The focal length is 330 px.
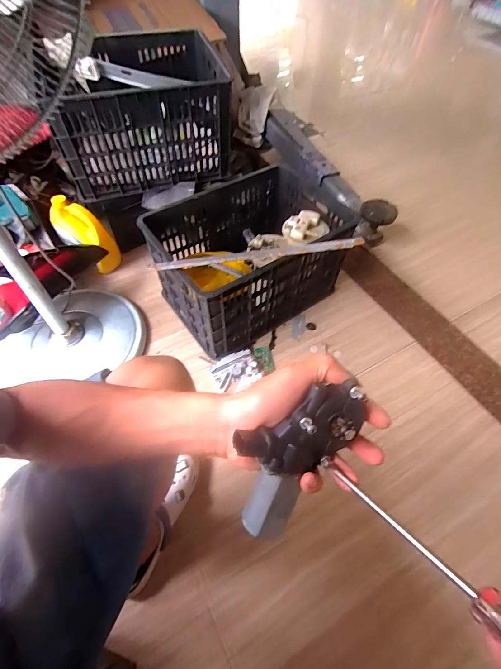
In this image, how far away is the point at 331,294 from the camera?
1.04m

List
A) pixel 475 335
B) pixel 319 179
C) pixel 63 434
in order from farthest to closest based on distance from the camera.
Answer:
1. pixel 319 179
2. pixel 475 335
3. pixel 63 434

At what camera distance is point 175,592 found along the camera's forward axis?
0.62 meters

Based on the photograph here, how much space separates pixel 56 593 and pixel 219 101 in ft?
3.36

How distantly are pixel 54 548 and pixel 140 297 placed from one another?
77.9 centimetres

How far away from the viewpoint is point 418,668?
0.56 metres

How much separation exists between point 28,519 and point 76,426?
0.13m

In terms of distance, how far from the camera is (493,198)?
4.370ft

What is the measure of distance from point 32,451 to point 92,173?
82.8cm

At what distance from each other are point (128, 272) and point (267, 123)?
1.03 meters

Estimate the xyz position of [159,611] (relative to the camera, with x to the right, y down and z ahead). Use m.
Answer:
(-0.168, 0.511, 0.602)

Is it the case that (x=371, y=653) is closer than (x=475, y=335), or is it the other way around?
(x=371, y=653)

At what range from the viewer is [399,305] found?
1.02 m

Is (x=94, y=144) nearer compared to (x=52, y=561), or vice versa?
(x=52, y=561)

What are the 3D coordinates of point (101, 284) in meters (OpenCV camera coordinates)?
(-0.484, -0.161, 1.060)

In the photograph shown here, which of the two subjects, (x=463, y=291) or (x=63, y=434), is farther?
(x=463, y=291)

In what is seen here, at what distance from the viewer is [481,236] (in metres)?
1.23

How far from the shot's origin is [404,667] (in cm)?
56.8

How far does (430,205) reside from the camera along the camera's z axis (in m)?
1.31

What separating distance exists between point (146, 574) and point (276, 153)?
170.2 centimetres

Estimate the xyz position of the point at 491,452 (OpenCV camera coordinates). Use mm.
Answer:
(560, 275, 759)

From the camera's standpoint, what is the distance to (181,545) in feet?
2.19

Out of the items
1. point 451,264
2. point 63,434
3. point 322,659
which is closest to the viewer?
point 63,434
